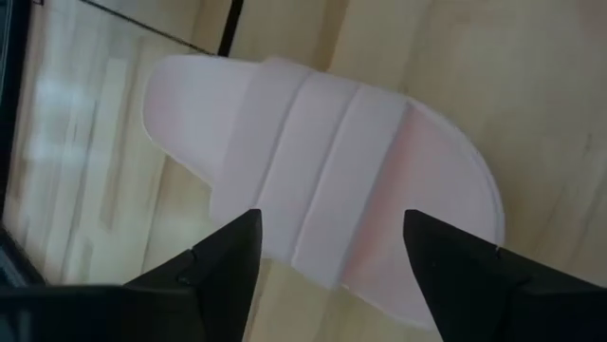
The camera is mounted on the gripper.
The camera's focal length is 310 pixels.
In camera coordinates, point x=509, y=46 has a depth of 14.9cm.
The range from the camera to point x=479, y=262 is 6.7cm.
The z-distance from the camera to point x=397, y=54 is 17.5cm.
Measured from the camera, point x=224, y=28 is 24.1cm away.
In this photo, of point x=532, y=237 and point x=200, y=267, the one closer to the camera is point x=200, y=267.
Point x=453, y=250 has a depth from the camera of 7.6cm.
